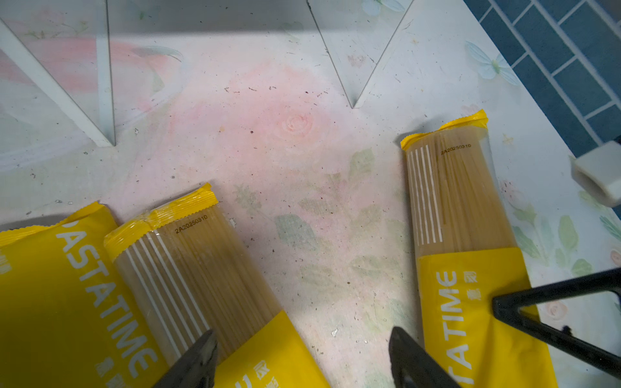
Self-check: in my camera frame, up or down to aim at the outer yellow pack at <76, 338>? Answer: Down
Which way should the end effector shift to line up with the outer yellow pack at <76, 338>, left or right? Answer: Left
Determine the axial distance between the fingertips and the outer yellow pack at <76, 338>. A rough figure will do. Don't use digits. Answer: Four centimetres
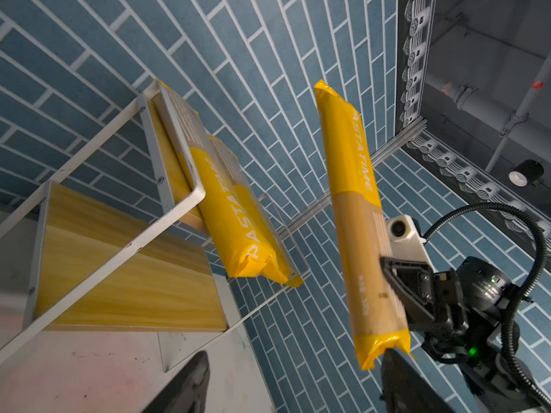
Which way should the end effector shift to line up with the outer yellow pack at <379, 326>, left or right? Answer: Right
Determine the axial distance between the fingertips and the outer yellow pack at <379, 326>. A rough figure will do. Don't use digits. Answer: Eight centimetres
